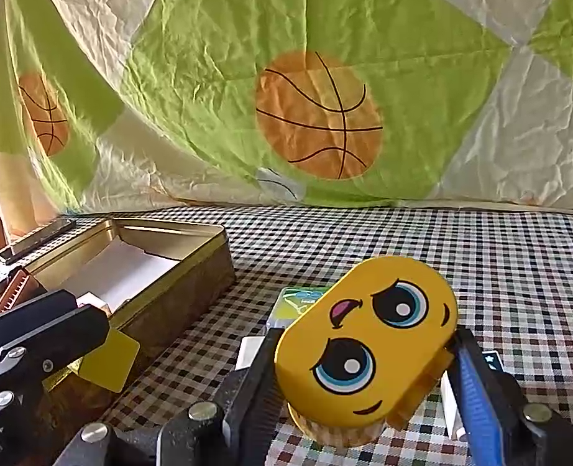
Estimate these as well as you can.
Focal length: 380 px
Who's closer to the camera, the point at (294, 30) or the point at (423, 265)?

the point at (423, 265)

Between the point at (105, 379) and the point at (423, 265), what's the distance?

14.9 centimetres

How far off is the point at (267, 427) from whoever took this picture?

8.7 centimetres

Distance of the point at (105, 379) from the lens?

15.7 centimetres

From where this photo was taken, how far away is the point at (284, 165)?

47.6 centimetres

